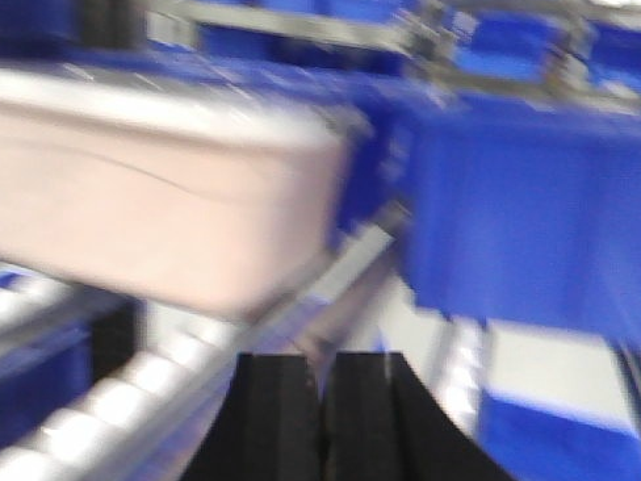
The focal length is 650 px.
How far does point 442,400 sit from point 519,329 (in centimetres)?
12.5

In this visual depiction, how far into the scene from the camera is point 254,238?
0.433 m

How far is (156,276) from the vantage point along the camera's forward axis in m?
0.450

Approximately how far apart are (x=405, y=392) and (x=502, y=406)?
3.203 ft

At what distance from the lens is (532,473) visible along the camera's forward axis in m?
1.024

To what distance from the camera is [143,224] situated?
439mm

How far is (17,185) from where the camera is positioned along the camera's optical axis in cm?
46.8

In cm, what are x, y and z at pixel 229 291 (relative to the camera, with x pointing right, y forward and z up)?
(-6.2, 44.2, -3.4)

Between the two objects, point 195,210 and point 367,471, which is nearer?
point 367,471

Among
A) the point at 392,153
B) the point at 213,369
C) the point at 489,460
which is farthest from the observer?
the point at 392,153

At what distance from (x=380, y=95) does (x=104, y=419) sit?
1.334 feet

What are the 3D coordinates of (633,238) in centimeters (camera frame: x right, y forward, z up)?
(21.7, 45.9, 0.2)

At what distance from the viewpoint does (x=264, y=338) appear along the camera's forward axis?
17.35 inches

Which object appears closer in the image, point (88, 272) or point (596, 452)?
point (88, 272)

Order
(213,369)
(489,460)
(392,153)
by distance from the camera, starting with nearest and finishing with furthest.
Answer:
(489,460) < (213,369) < (392,153)

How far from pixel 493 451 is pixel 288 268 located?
0.690 m

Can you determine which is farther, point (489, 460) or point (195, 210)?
point (195, 210)

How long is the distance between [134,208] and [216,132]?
0.091 metres

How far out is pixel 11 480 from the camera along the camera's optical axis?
0.291m

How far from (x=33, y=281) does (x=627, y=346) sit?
0.439 meters

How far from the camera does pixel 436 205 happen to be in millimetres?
497

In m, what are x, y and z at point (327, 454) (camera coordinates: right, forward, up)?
(0.001, 0.091, -0.029)

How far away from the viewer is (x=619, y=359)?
0.534 metres
